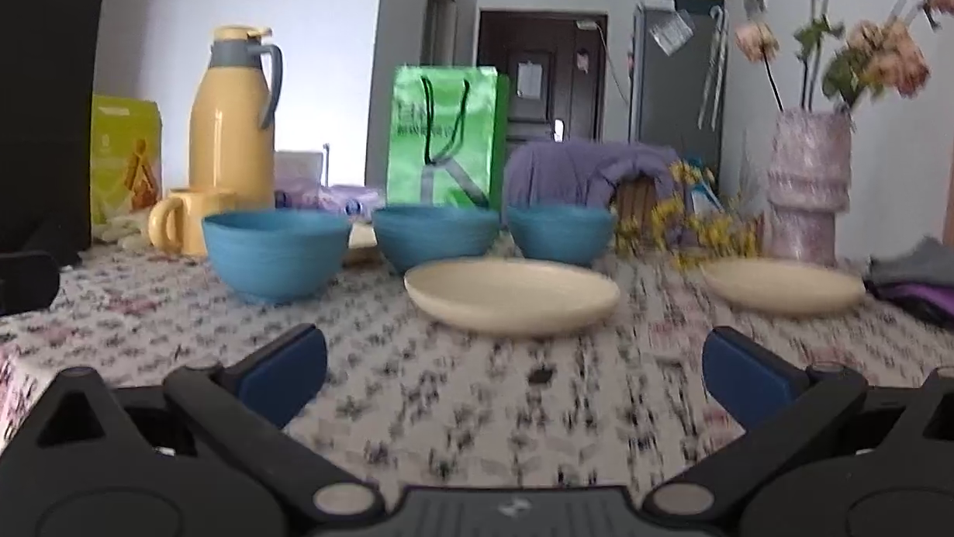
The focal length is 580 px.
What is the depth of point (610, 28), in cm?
498.5
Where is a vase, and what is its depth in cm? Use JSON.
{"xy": [810, 161], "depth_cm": 76.1}
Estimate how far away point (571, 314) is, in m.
0.449
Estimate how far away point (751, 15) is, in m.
2.519
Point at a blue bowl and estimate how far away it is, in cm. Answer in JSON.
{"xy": [280, 255], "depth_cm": 44.9}
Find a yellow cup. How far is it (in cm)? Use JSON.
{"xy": [176, 216], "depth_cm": 61.6}
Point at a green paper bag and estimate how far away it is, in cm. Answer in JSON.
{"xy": [447, 122], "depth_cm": 88.0}
